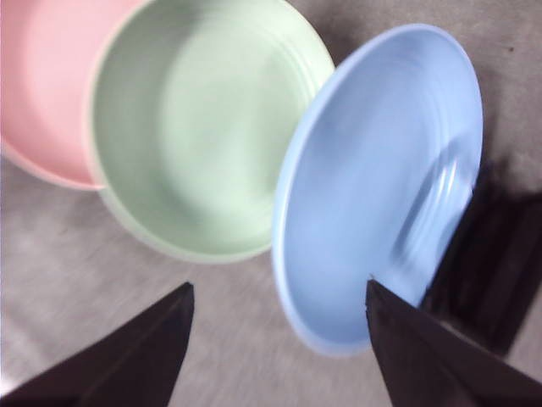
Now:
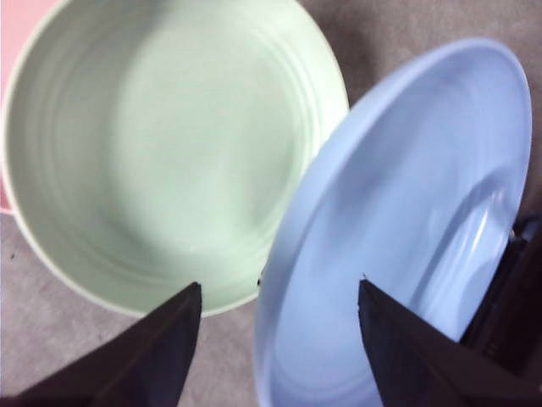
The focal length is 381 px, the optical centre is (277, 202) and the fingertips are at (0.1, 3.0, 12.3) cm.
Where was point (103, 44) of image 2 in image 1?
[151, 49]
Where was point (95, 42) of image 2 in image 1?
[146, 47]
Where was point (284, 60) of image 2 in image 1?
[289, 58]
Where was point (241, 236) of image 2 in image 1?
[259, 198]
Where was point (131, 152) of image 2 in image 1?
[173, 131]
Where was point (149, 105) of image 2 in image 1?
[186, 95]
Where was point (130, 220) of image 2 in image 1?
[176, 185]
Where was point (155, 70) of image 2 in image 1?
[190, 68]
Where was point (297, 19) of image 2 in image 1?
[298, 24]
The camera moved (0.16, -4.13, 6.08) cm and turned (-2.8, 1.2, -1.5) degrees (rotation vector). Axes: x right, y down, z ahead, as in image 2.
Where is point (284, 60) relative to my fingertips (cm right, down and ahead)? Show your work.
In image 1: (289, 58)
Lens distortion: small
Without the rotation = (289, 58) rotated by (2.8, -1.2, 1.5) degrees = (285, 37)
Disparity in y = 37 - 60 = -23 px
Pixels from centre = 37 - 202 = -165 px
Depth = (focal length * move down - pixels from centre * move ahead) / disparity = (381 * (-4.13) - (-165) * 6.08) / (-23) = (-1573.53 - (-1003.2)) / (-23) = -570.33 / (-23) = 24.8 cm
Right of the camera = (x - centre x) * depth / focal length = (284 - 277) * 24.8 / 381 = 0.5 cm
Down from the camera = (y - centre y) * depth / focal length = (60 - 202) * 24.8 / 381 = -9.2 cm
Offset = (right, down, depth) - fingertips = (0.5, -9.2, 24.8) - (0.1, 3.0, 12.3) = (0.4, -12.2, 12.5) cm
Would the fingertips close on that exact spot? no
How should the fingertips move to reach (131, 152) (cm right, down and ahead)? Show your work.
In image 1: (173, 131)
Lens distortion: small
Without the rotation = (173, 131) rotated by (2.8, -1.2, 1.5) degrees = (165, 108)
Disparity in y = 108 - 152 = -44 px
Pixels from centre = 108 - 202 = -94 px
Depth = (focal length * move down - pixels from centre * move ahead) / disparity = (381 * (-4.13) - (-94) * 6.08) / (-44) = (-1573.53 - (-571.52)) / (-44) = -1002.01 / (-44) = 22.8 cm
Right of the camera = (x - centre x) * depth / focal length = (131 - 277) * 22.8 / 381 = -8.7 cm
Down from the camera = (y - centre y) * depth / focal length = (152 - 202) * 22.8 / 381 = -3.0 cm
Offset = (right, down, depth) - fingertips = (-8.7, -3.0, 22.8) - (0.1, 3.0, 12.3) = (-8.8, -6.0, 10.5) cm
Would the fingertips close on that exact spot? no
